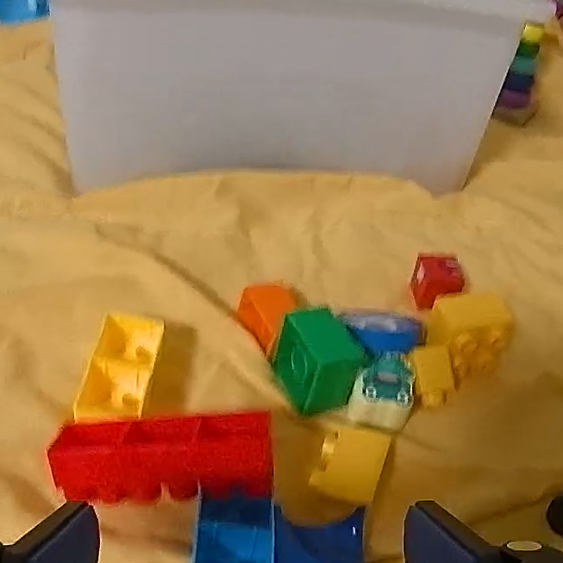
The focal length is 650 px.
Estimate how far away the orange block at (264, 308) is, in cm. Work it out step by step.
Physical span ≈ 2.6 cm
Edge pixels: (249, 334), (279, 284)
Apparent span = √((279 - 249)² + (334 - 284)²) = 58 px
Depth = focal length × physical span / apparent span = 650 × 2.6 / 58 = 29.1 cm
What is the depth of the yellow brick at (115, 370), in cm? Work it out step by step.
Physical span ≈ 2.4 cm
Edge pixels: (87, 362), (150, 381)
Apparent span = √((150 - 87)² + (381 - 362)²) = 66 px
Depth = focal length × physical span / apparent span = 650 × 2.4 / 66 = 23.6 cm
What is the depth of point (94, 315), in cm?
26.9
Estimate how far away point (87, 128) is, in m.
0.30
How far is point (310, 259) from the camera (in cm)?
30.9
